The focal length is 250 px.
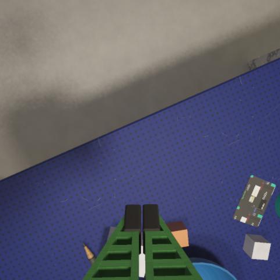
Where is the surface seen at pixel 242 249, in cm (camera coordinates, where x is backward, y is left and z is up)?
(-45.3, -19.1, -20.4)

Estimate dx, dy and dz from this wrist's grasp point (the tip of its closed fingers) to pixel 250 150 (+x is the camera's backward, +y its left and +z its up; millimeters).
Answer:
(-307, -198, 20)

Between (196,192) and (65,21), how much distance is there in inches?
38.20

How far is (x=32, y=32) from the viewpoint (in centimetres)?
106.4

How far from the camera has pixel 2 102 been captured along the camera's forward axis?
1.080m

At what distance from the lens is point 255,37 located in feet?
3.792

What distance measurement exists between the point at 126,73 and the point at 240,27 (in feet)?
1.904

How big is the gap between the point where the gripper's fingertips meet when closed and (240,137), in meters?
0.354

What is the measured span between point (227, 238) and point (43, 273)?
0.327m

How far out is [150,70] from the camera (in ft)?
3.691

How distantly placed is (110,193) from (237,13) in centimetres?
110.9

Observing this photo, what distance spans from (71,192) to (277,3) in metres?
1.293

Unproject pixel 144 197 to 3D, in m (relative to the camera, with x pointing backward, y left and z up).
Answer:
(-0.425, -0.009, -0.099)

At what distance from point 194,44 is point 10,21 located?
2.618 feet

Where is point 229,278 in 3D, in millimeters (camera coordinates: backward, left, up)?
(-408, -149, -231)

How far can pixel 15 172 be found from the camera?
111.2cm

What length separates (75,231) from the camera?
0.420m

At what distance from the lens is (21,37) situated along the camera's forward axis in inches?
41.81

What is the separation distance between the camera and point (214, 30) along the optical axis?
44.65 inches

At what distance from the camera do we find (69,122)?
1.114 meters
